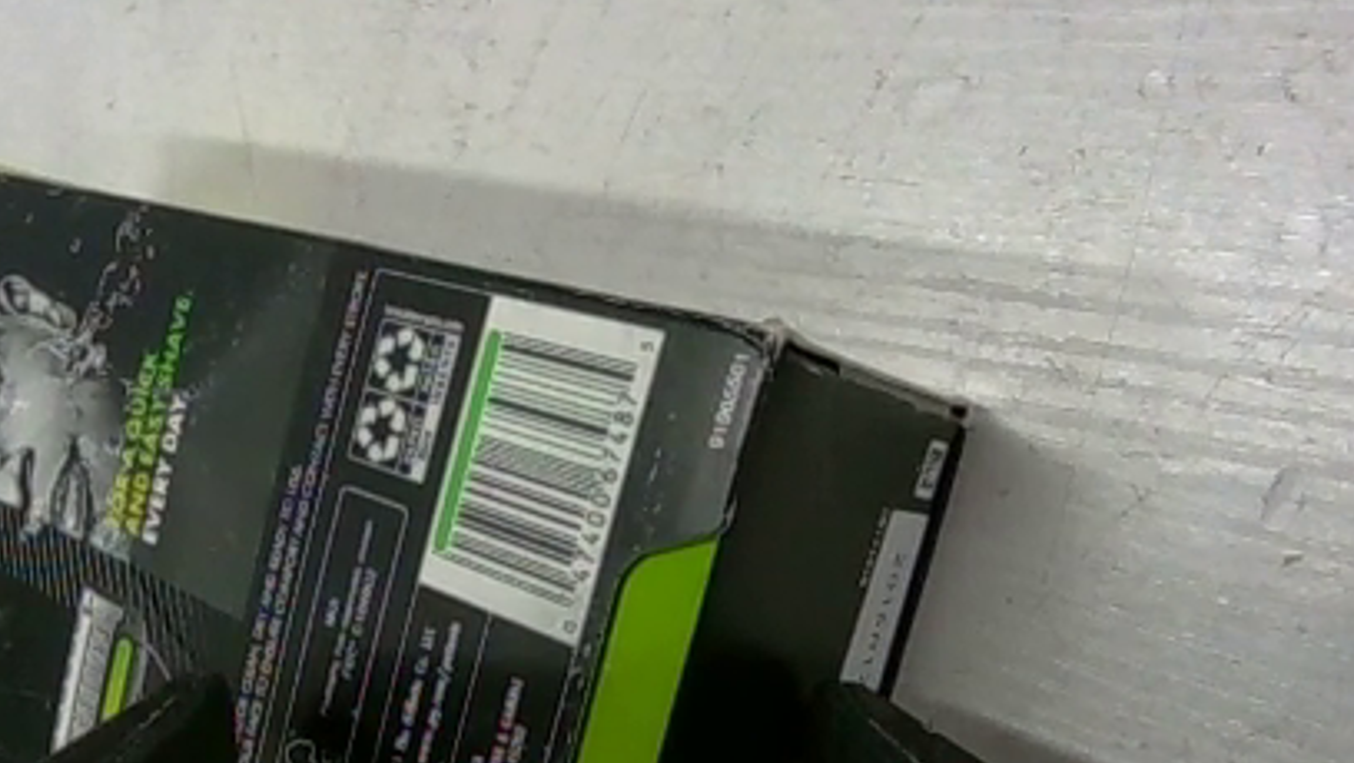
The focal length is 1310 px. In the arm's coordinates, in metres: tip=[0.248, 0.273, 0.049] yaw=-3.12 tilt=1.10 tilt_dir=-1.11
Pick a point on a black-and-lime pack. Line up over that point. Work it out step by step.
Black-and-lime pack: at (519, 552)
Where the gripper would land: (491, 687)
Gap right in the picture ≈ 0.013 m
Gap up in the picture ≈ 0.015 m
Picture right, in the arm's axes = (cos(yaw), sin(yaw)) = (cos(-3.12), sin(-3.12)) = (-1.000, -0.022)
Picture up, in the arm's axes = (-sin(yaw), cos(yaw)) = (0.022, -1.000)
Move = gap right × picture right + gap up × picture up = 0.013 × (-1.000, -0.022) + 0.015 × (0.022, -1.000) = (-0.013, -0.015) m
New position = tip + move = (0.248, 0.273) + (-0.013, -0.015) = (0.235, 0.258) m
Distance to move = √((-0.013)² + (-0.015)²) = 0.01985 m
Lined up to begin with (within 0.02 m)? 0.01985 < 0.02, so yes
